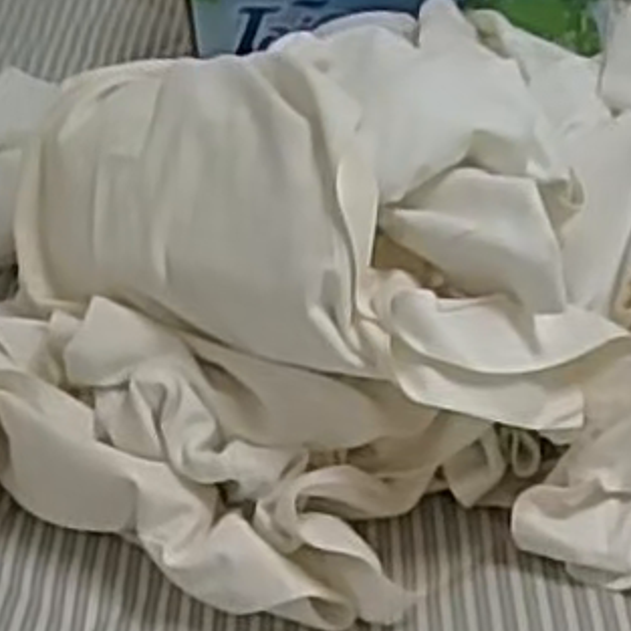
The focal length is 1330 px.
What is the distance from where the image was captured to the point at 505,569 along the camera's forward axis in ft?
2.19

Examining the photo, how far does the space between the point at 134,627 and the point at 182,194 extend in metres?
0.22

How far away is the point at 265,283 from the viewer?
622 millimetres

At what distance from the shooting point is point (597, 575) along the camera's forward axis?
65.0 cm

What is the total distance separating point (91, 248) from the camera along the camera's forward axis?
701 mm

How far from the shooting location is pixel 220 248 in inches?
25.72

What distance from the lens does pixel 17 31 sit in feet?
4.08

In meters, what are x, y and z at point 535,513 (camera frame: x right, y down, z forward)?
(0.110, 0.098, 0.656)

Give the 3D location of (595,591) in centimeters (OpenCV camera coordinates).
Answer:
(13.8, 13.6, 64.6)

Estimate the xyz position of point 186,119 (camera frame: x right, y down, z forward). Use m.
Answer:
(-0.066, -0.100, 0.691)

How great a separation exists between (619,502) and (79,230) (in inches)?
12.45

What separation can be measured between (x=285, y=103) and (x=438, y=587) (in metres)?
0.25

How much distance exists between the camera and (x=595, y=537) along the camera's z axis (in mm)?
647

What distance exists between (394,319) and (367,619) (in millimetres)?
154

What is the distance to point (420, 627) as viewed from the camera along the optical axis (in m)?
0.64

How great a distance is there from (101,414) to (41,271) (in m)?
0.11

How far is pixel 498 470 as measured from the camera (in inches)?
26.70
